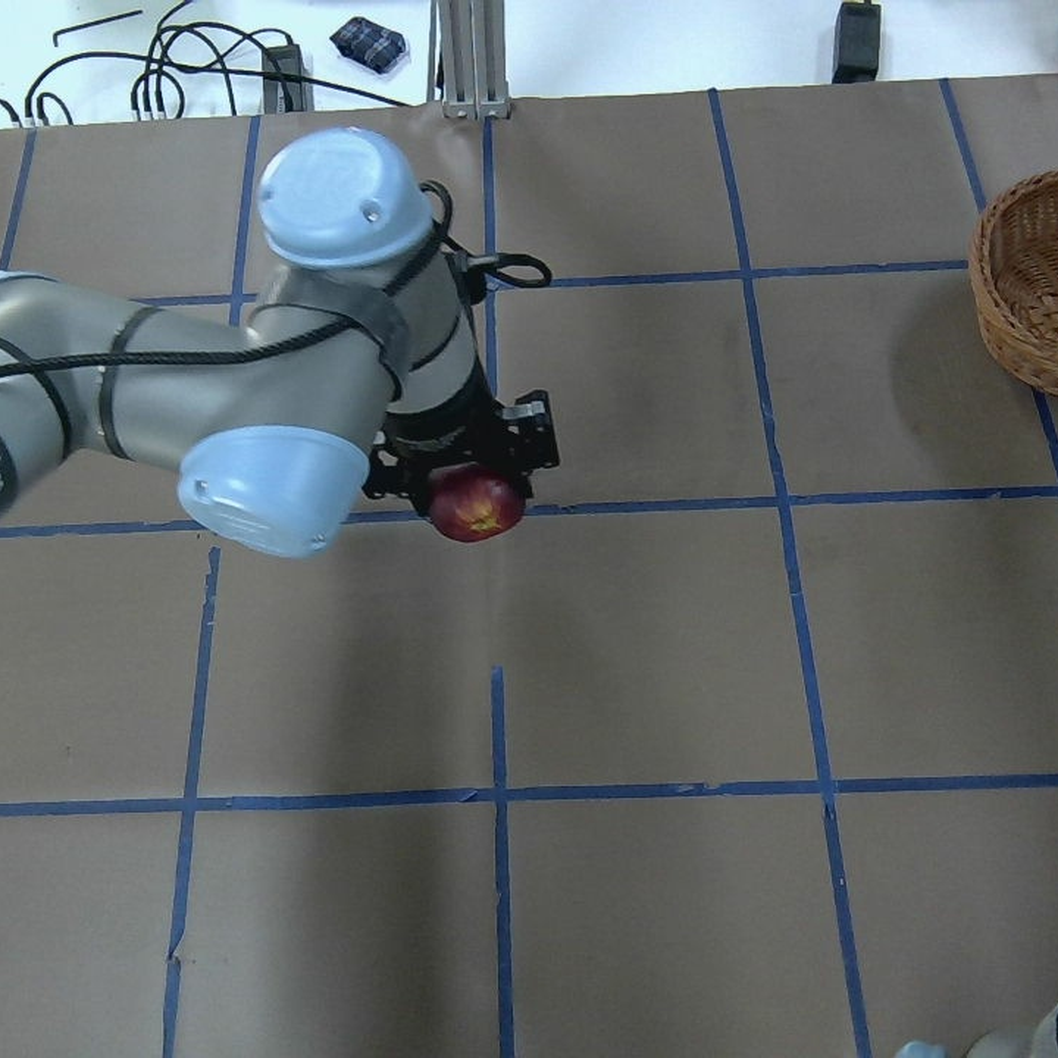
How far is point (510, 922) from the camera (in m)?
0.74
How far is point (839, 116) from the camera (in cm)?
104.2
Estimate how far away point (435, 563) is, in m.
0.87
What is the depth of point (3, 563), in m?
0.90
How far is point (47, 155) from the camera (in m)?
1.09
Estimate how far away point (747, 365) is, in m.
0.93
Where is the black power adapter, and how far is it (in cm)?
(857, 28), 116.6 cm
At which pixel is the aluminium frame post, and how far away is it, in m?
(468, 59), 0.999 m
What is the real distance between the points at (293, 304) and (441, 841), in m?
0.46
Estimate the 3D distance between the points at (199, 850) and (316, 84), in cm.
87.6
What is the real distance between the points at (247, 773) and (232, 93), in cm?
80.5
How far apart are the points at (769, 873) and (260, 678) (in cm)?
41.9
